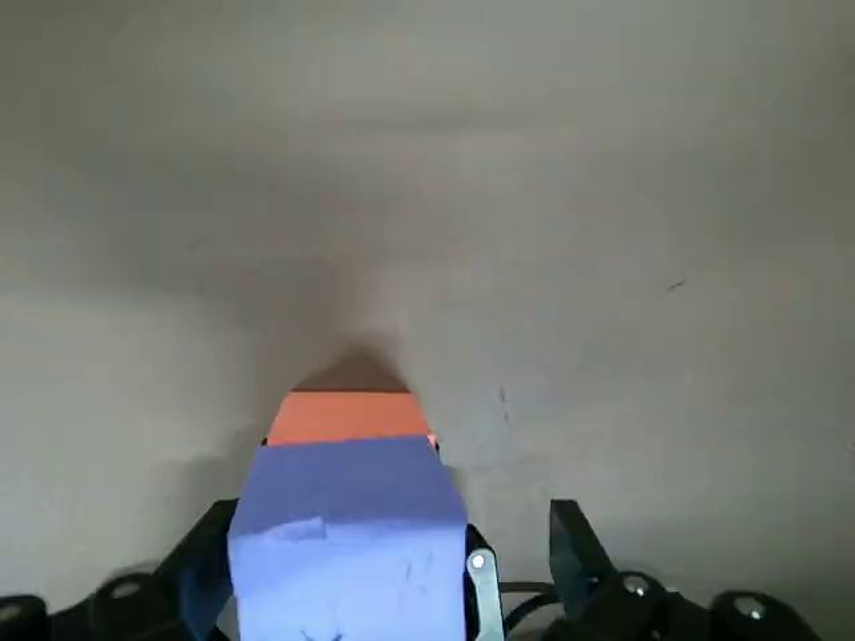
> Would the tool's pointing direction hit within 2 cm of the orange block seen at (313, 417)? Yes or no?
No.
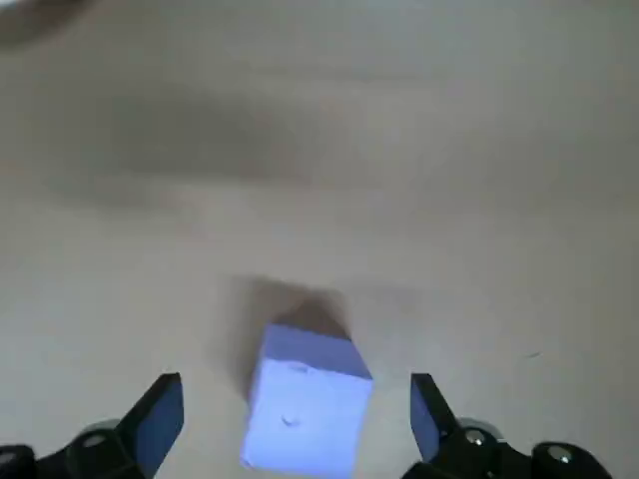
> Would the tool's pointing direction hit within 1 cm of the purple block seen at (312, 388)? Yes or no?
No.
